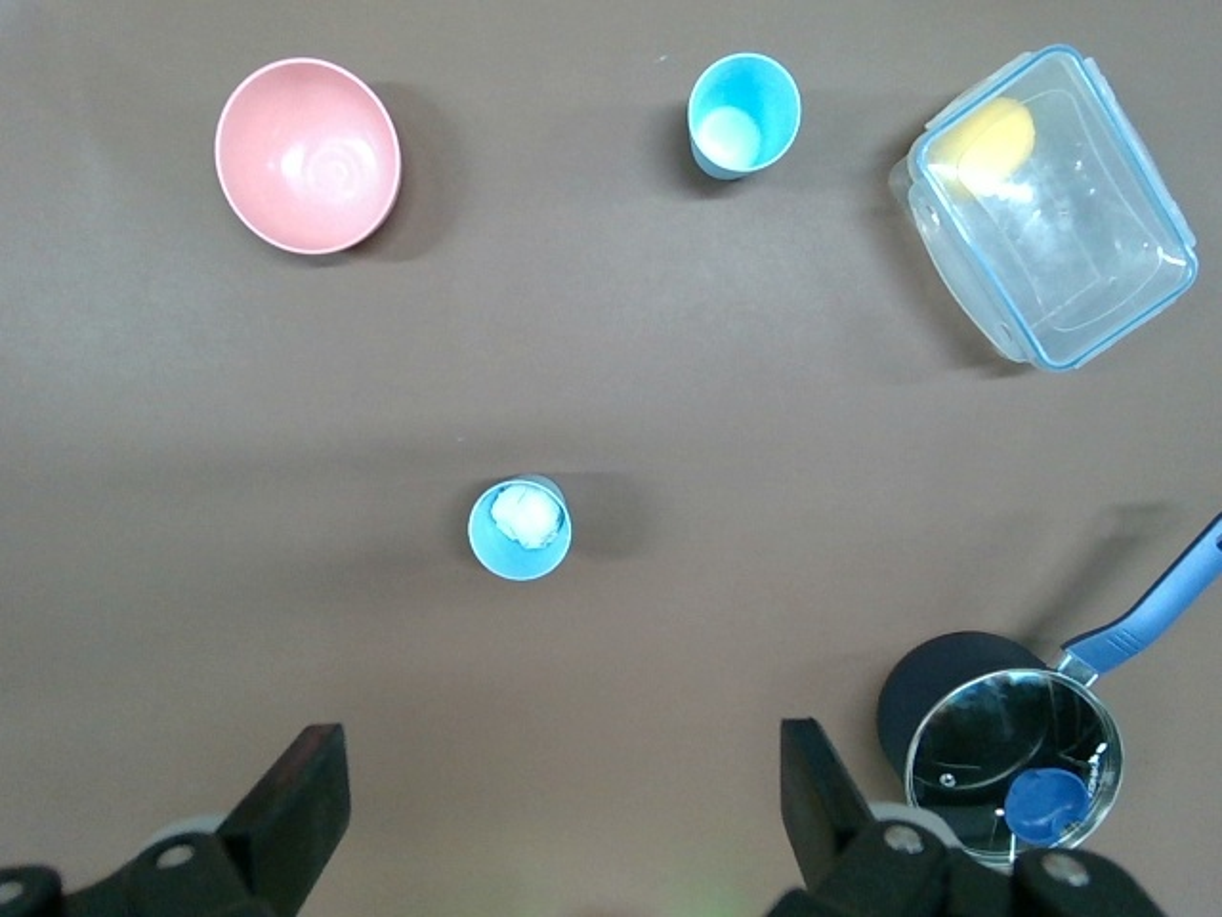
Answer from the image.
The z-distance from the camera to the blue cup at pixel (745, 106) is 55.6cm.
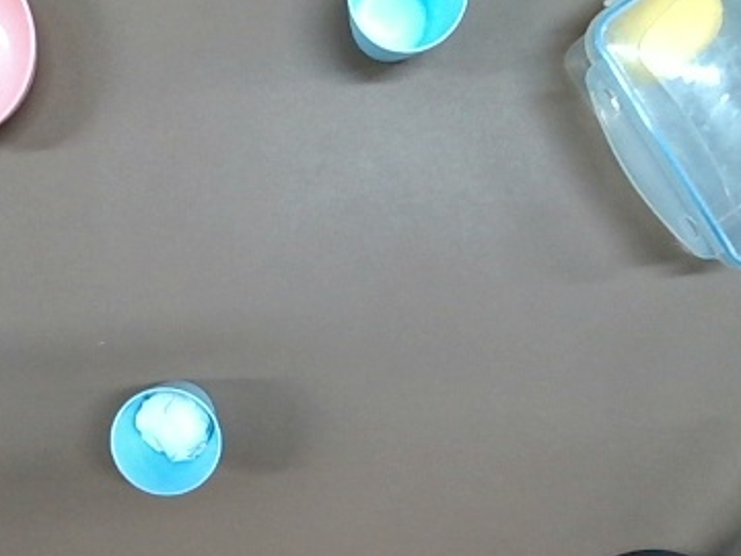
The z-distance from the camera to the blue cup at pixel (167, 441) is 60.8cm.
